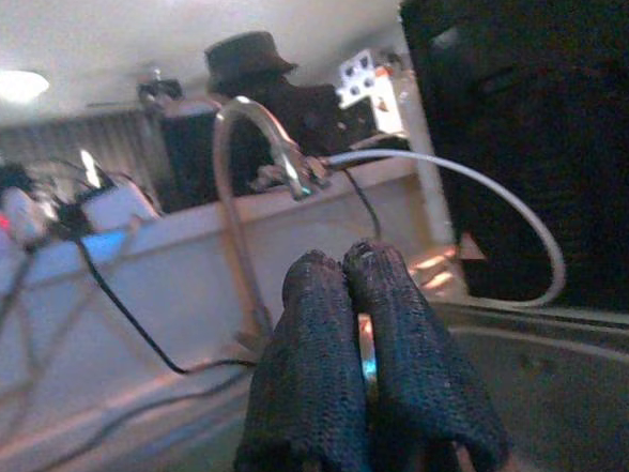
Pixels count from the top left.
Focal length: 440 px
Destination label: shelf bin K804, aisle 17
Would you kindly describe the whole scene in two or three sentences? Two dark, textured gripper fingers reach over a sink, with a curved metal tap and a white hose beyond them. Behind a pale ledge there are a dark hat, some cables and other blurry items. A light glows on the ceiling, and a large black surface stands on the right.
Tell me the distance from the camera to the curved tap located at (225, 161). 51.1cm
Pixel (291, 290) — depth? 8.5cm
Depth reading at the white hose located at (499, 188)? 44.4cm
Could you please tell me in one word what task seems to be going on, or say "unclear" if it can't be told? Unclear
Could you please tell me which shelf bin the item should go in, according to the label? The item should go in shelf bin K804.
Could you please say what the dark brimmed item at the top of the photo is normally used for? Wearing on the head
